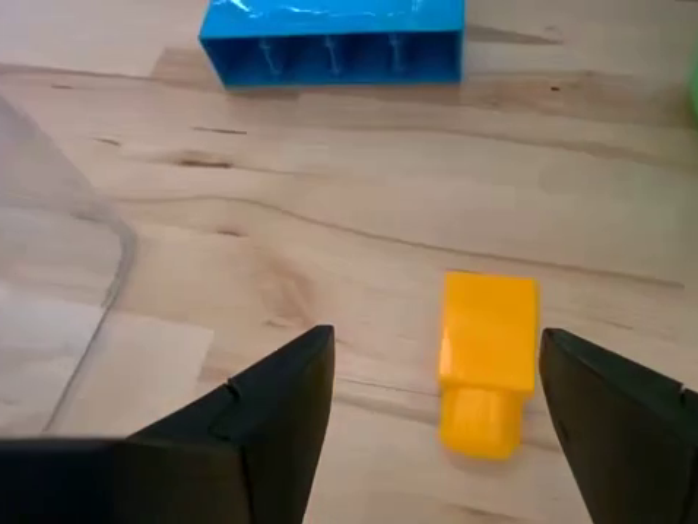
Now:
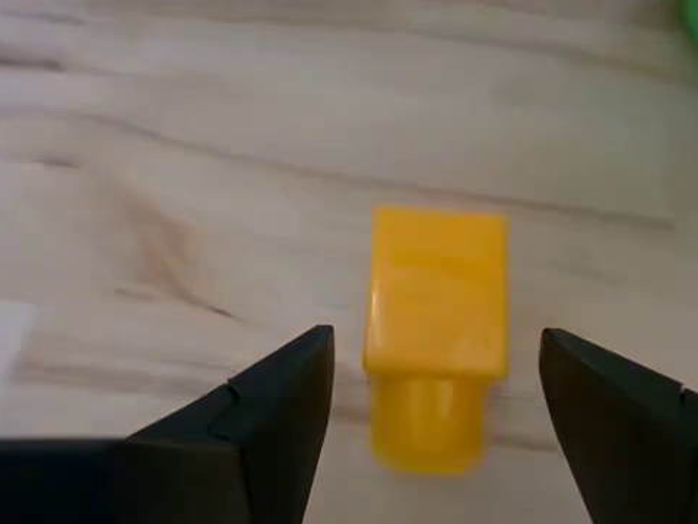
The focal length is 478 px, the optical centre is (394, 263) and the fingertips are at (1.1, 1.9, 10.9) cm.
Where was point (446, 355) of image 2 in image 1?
[493, 375]
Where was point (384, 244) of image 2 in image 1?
[450, 297]
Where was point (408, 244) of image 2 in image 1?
[470, 296]
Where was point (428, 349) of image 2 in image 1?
[480, 370]
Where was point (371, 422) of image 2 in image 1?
[441, 424]
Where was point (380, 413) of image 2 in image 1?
[449, 414]
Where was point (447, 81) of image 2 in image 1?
[506, 174]
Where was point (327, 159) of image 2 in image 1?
[415, 231]
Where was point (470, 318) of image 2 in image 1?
[511, 350]
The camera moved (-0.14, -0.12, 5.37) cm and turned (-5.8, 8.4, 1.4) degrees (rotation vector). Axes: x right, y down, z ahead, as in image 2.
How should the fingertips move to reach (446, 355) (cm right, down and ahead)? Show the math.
Same point in image 1: (493, 375)
Lens distortion: small
Corrected for the turn = (493, 375) rotated by (5.8, -8.4, -1.4) degrees = (422, 322)
Shift in y = 322 - 355 = -33 px
Pixels from centre = 322 - 263 = 59 px
Depth = (focal length × move down - pixels from centre × move ahead) / shift = (478 × (-0.12) - 59 × 5.37) / (-33) = (-57.36 - 316.83) / (-33) = -374.19 / (-33) = 11.3 cm
Right of the camera = (x - centre x) × depth / focal length = (446 - 394) × 11.3 / 478 = 1.2 cm
Down from the camera = (y - centre y) × depth / focal length = (355 - 263) × 11.3 / 478 = 2.2 cm
From the fingertips = (right, down, depth) - fingertips = (1.2, 2.2, 11.3) - (1.1, 1.9, 10.9) = (0.1, 0.3, 0.4) cm
Between the fingers? yes
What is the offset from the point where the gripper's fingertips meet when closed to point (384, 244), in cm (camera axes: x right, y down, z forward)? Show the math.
Same point in image 1: (450, 297)
Lens distortion: small
Corrected for the turn = (450, 297) rotated by (5.8, -8.4, -1.4) degrees = (380, 248)
Shift in x = 380 - 384 = -4 px, too small to triangulate
Depth ≈ 11.3 cm
Right of the camera = (x - centre x) × depth / focal length = (384 - 394) × 11.3 / 478 = -0.2 cm
Down from the camera = (y - centre y) × depth / focal length = (244 - 263) × 11.3 / 478 = -0.4 cm
From the fingertips = (right, down, depth) - fingertips = (-0.2, -0.4, 11.3) - (1.1, 1.9, 10.9) = (-1.3, -2.3, 0.4) cm
Between the fingers? no
